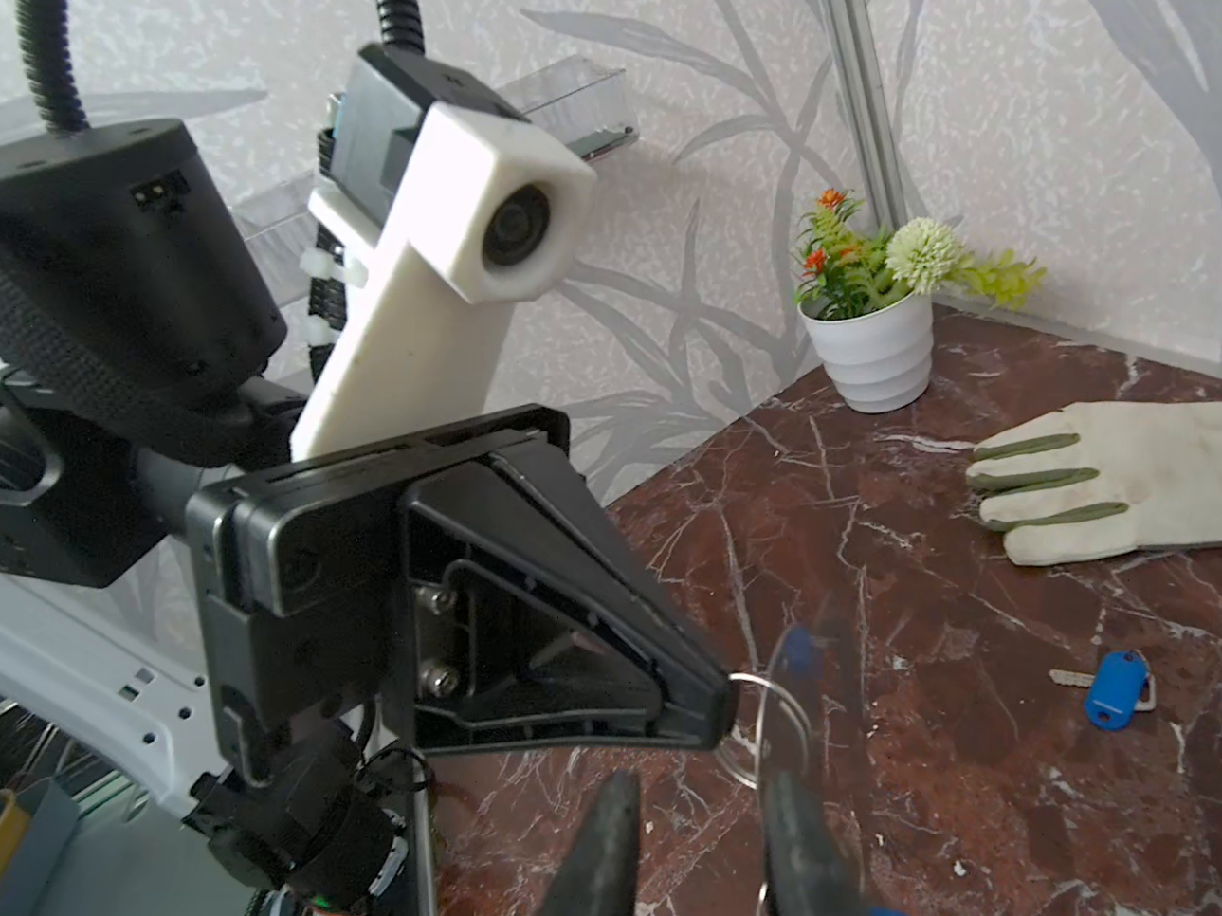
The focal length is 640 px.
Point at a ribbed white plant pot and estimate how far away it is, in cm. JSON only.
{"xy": [879, 348], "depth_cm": 61.3}
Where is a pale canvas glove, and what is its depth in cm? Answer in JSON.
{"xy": [1106, 479], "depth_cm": 47.1}
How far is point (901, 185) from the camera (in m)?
0.81
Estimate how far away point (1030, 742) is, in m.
0.37
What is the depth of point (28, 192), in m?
0.14
